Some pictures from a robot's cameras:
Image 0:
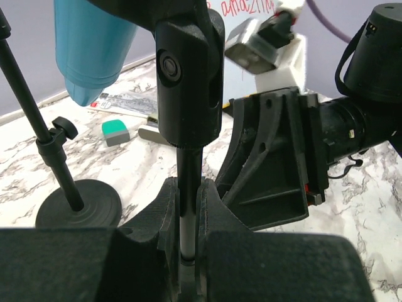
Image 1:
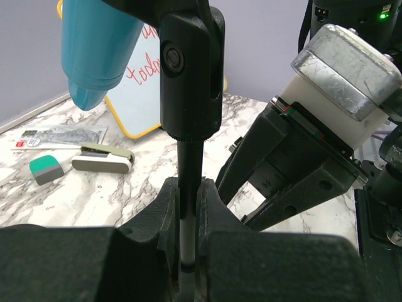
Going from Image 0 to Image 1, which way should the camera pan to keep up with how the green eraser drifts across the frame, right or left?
Left
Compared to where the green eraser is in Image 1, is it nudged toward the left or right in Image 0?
Right
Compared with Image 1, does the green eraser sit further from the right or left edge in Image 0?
Left
